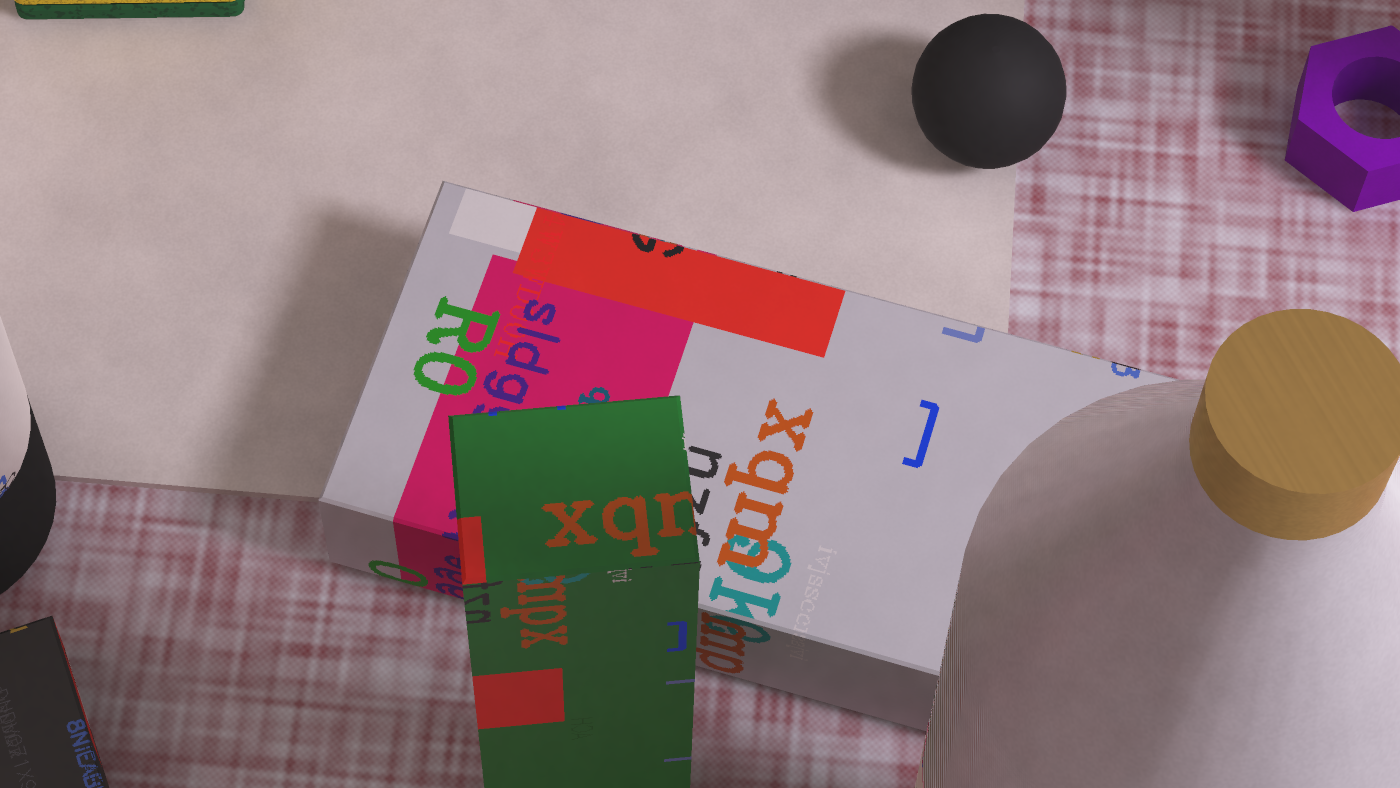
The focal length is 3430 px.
From the camera's viewpoint, is the ball located at (989, 91) closer in than the box located at (579, 592)? Yes or no?

no

depth of pixel (787, 370)

0.802 m

Give the depth of pixel (1304, 263) relative to the camera.

0.862 m

Tell me the distance between the ball located at (989, 91) and pixel (358, 443).

0.179 m

